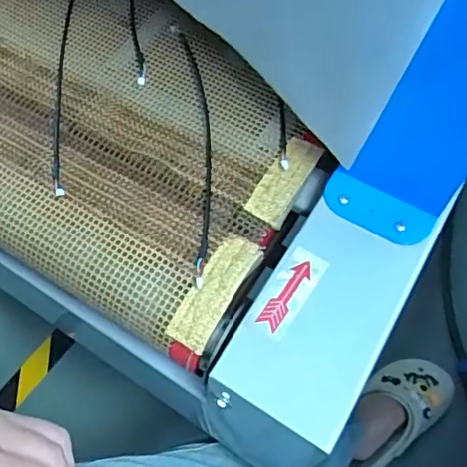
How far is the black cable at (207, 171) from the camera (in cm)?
47.1
